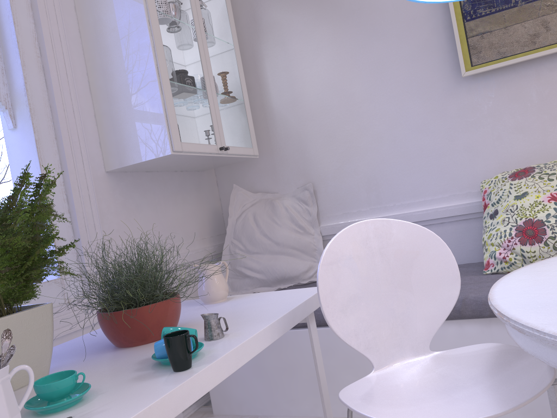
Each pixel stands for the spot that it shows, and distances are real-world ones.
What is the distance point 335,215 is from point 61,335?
1545 mm

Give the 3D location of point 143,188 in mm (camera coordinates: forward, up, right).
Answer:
(2452, 104, -687)

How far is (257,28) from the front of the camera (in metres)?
2.89

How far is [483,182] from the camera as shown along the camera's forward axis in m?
2.36

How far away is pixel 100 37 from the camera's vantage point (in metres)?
2.19

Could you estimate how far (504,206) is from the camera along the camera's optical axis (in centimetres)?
209

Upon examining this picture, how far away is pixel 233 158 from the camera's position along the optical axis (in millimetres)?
2609

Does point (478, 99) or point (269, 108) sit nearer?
point (478, 99)

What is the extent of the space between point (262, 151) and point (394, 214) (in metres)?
0.88

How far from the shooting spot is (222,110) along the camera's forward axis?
2512 millimetres

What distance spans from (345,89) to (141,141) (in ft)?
3.90

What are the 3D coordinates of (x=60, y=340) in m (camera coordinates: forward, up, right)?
(1.87, -0.51, -0.85)

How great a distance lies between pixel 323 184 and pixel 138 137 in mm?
1113

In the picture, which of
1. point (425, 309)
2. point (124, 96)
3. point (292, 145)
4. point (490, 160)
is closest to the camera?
point (425, 309)

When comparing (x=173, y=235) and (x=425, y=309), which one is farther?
(x=173, y=235)

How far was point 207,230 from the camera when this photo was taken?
2.90 m

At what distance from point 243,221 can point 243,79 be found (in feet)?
2.68

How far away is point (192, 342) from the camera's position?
3.70 feet

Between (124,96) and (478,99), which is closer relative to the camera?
(124,96)

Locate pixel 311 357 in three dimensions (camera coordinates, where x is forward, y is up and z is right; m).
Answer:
(2.09, -0.64, 0.14)

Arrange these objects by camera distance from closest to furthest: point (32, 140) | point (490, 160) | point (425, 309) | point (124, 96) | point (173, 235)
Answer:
point (425, 309) → point (32, 140) → point (124, 96) → point (490, 160) → point (173, 235)

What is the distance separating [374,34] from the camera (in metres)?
2.60

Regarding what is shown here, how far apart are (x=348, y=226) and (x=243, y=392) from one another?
4.10 ft
